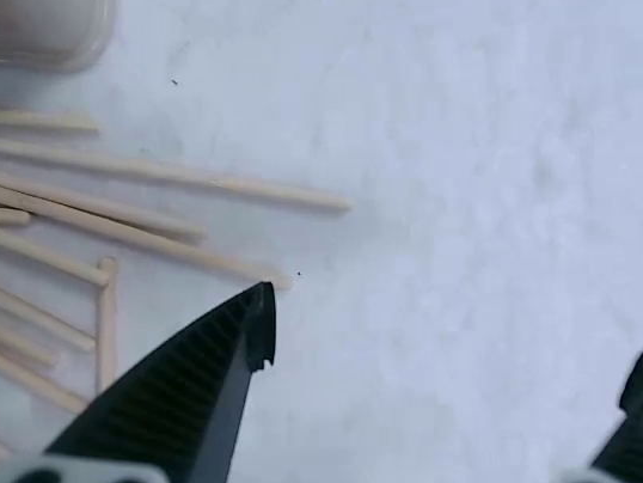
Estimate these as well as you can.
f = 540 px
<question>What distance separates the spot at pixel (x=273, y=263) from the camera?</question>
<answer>That's 190 millimeters.</answer>
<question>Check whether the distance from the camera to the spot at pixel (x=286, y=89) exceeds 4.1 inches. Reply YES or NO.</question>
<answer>YES.</answer>
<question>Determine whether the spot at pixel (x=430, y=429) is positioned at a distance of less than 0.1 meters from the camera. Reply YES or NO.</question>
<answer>NO.</answer>
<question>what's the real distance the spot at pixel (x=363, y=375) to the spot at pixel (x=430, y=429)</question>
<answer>Straight line: 29 millimeters.</answer>
